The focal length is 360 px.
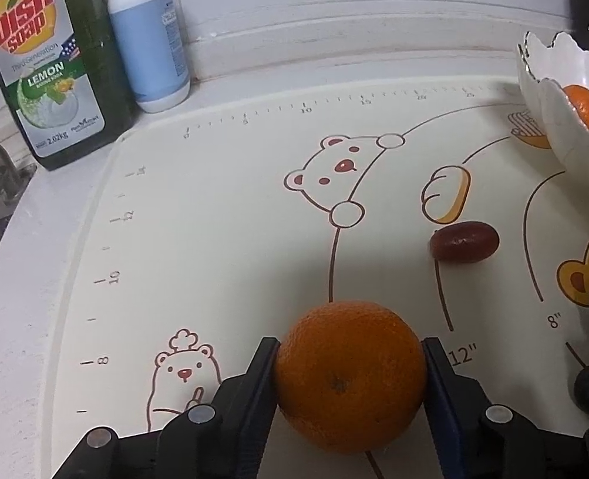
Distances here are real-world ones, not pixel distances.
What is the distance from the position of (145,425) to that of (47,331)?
92mm

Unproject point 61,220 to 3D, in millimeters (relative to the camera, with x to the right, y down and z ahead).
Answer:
(-177, -16, 232)

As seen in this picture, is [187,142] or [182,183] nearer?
[182,183]

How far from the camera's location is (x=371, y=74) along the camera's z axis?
1.048ft

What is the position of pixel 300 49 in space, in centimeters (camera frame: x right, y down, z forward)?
(0.0, -20.7, 35.8)

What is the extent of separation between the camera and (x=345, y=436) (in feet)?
0.287

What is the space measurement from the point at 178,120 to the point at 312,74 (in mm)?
136

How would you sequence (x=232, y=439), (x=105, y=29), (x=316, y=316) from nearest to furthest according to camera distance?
1. (x=232, y=439)
2. (x=316, y=316)
3. (x=105, y=29)

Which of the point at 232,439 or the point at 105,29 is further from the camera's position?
the point at 105,29

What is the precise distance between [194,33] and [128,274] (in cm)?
28.3

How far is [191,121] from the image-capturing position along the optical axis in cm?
29.5

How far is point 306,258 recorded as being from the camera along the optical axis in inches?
6.88

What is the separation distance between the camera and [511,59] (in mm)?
357

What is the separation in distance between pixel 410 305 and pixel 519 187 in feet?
0.381

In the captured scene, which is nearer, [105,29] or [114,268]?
[114,268]

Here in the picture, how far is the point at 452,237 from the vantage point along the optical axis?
15.3cm

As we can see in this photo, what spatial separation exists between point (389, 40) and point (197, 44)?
21.4cm

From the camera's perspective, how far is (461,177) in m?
0.203

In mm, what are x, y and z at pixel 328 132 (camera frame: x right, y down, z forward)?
(23, -77, 252)

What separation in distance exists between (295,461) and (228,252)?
10.8 cm

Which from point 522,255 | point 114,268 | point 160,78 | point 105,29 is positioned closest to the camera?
point 522,255

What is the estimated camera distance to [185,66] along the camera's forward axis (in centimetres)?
31.8

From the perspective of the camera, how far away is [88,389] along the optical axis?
140mm
